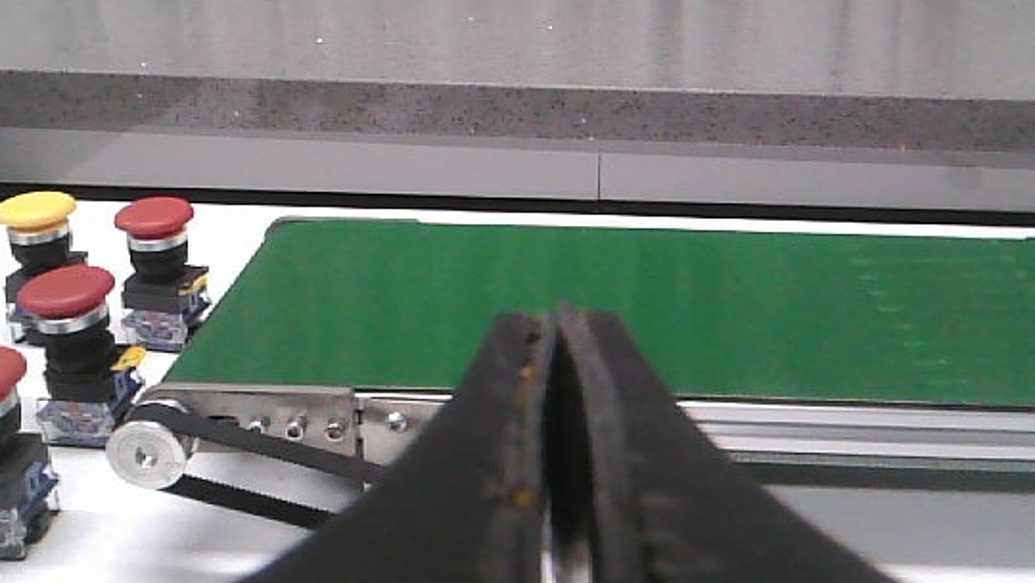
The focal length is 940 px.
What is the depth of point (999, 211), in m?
0.671
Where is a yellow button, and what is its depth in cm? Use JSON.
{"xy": [35, 211], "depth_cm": 47.9}
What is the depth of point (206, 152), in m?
0.673
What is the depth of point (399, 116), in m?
0.654
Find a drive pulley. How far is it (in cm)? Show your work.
Pixel: (146, 453)
Opposite edges: (107, 443), (186, 466)
Apparent size = √((186 - 107)² + (466 - 443)²) = 82 px
Actual size ≈ 2.8 cm
Depth = focal length · actual size / apparent size = 940 · 2.8 / 82 = 32.1 cm
